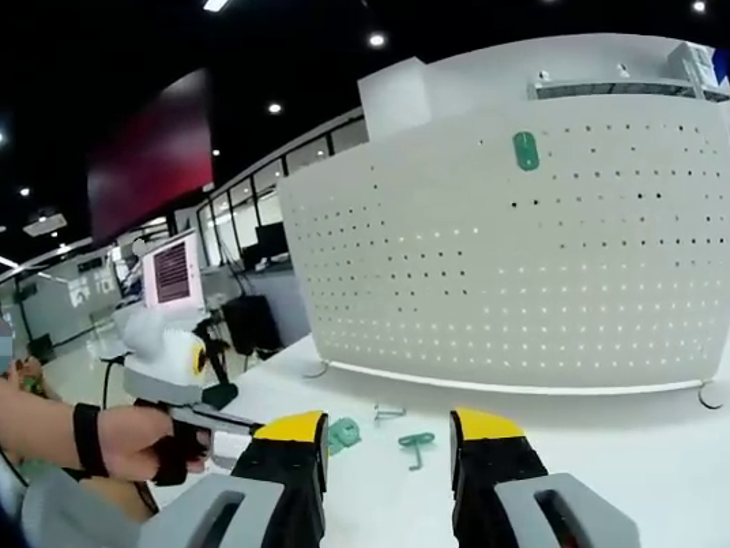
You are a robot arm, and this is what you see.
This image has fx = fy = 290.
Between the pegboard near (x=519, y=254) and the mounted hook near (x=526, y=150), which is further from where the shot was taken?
The pegboard
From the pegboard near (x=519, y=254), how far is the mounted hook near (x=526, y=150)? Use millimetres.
120 millimetres
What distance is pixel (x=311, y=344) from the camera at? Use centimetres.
68.5 centimetres
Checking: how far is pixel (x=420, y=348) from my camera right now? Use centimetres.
41.9 centimetres
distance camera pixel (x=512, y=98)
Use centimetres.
202.5 centimetres
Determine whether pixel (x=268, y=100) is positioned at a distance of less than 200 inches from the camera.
Yes
